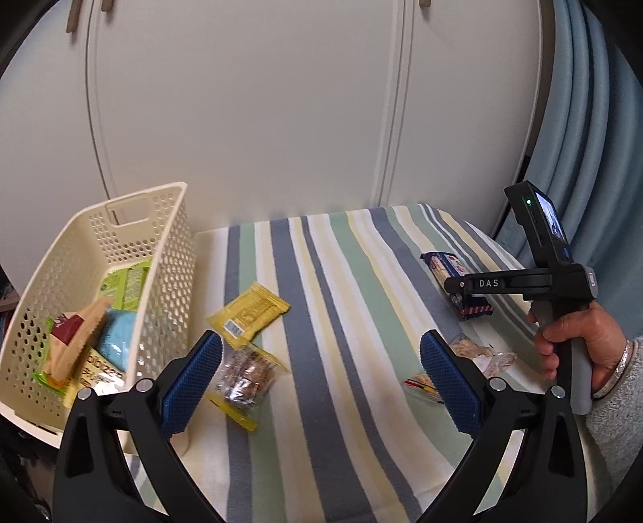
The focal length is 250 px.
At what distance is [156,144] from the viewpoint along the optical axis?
0.786ft

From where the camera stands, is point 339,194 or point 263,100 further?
point 339,194

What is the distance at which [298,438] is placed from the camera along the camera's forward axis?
0.158 meters

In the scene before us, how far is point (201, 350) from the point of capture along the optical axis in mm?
87

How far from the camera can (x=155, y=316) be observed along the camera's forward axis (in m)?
0.138

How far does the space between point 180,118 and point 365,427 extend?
1.247 ft

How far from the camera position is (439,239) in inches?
14.75

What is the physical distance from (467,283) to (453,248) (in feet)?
0.559

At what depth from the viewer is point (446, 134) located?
0.356 metres

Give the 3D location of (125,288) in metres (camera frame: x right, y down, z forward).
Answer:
(-0.200, 0.025, 0.198)

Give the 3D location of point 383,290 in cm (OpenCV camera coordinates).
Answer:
(7.6, 3.1, 28.6)

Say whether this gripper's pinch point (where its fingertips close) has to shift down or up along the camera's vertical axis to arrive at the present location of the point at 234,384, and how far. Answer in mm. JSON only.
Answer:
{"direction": "down", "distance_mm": 62}

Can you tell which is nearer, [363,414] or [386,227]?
[363,414]

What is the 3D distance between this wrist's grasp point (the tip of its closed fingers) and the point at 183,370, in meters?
0.075

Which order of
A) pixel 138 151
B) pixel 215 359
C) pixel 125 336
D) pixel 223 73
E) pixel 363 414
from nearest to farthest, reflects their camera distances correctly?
pixel 215 359, pixel 125 336, pixel 363 414, pixel 223 73, pixel 138 151

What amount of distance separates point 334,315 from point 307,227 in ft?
0.519

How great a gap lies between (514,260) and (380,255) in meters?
0.280

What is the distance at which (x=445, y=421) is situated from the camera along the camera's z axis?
0.546 feet

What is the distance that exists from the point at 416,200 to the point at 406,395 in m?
0.359

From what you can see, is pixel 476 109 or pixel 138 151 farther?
pixel 476 109

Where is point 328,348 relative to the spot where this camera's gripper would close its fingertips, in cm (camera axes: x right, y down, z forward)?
(1.0, 4.5, 9.4)

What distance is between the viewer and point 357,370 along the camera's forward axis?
20.9cm

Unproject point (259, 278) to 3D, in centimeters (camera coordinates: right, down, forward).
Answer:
(-7.0, 1.7, 28.6)

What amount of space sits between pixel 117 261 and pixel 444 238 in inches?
20.08

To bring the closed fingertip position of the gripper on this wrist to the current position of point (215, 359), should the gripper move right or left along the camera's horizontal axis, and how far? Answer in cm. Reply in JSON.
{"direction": "left", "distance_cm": 4.6}

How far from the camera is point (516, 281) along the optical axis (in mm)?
154

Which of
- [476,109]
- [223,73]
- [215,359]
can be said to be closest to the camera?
[215,359]
